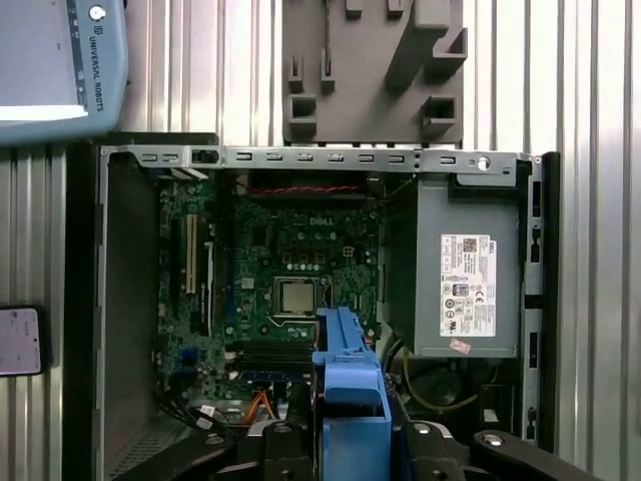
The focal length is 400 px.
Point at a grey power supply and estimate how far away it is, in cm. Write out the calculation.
Pixel: (466, 276)
Endpoints: (457, 355), (460, 187)
Size in the image = sqrt((460 - 457)**2 + (355 - 187)**2) = 168 px
Actual size ~ 12.8 cm
Depth = focal length * actual size / size in the image = 400 * 12.8 / 168 = 30.5 cm
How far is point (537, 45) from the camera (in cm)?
45.9
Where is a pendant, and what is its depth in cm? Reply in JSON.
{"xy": [60, 60], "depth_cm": 42.0}
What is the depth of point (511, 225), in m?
0.301
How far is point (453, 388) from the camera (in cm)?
44.9
